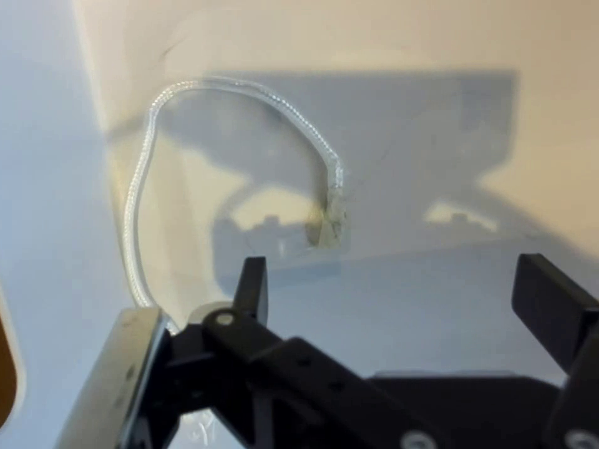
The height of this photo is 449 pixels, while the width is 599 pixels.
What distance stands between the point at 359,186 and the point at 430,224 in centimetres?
4.3

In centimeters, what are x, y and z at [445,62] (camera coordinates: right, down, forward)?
(7.1, -8.0, 22.2)

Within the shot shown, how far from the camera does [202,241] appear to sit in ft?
0.801

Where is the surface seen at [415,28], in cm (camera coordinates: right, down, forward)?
(5.6, -9.5, 22.0)

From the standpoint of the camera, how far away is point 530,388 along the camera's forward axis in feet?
0.299

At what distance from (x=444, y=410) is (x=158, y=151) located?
19.5 centimetres

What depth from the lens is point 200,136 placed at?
23.4 centimetres

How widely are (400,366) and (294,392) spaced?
0.611 ft

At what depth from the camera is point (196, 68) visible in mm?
227

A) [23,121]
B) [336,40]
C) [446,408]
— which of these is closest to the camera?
[446,408]

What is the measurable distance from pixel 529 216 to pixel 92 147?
22.5cm

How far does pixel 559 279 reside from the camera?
0.442ft

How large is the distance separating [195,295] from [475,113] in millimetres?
174

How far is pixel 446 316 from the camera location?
247mm

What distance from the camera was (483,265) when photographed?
241mm

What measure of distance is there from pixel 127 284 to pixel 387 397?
20.6 centimetres

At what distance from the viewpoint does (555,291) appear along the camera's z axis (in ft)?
0.440

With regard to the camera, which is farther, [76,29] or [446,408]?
[76,29]

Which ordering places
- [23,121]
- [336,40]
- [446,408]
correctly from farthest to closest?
[336,40]
[23,121]
[446,408]

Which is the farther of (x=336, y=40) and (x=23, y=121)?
(x=336, y=40)

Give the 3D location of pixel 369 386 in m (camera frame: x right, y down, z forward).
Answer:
(0.013, 0.030, 0.083)

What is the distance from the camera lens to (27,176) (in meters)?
0.189
